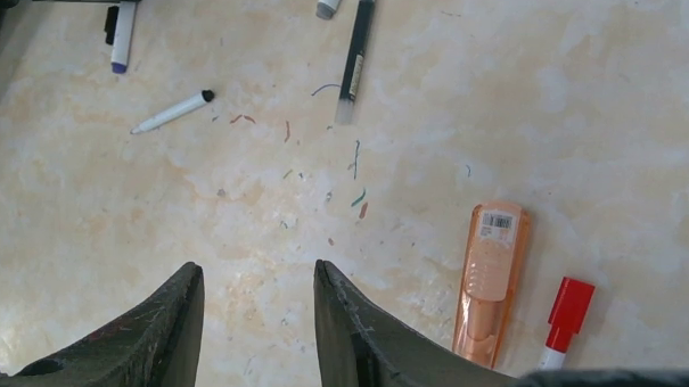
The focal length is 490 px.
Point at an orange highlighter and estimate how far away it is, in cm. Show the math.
Location: (501, 219)
Edge pixels: (462, 277), (516, 288)
Size in the image = √((516 - 462)² + (288 - 277)²) = 55 px
Real size ≈ 2.5 cm
Distance = focal length × real size / size in the image = 490 × 2.5 / 55 = 22.3 cm
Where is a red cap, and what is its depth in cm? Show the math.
Location: (575, 293)
Edge pixels: (555, 350), (579, 281)
Size in the image = √((579 - 555)² + (350 - 281)²) = 73 px
Real size ≈ 3.3 cm
Distance = focal length × real size / size in the image = 490 × 3.3 / 73 = 22.2 cm
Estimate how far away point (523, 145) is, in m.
0.25
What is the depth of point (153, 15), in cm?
42.6
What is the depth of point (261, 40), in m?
0.36
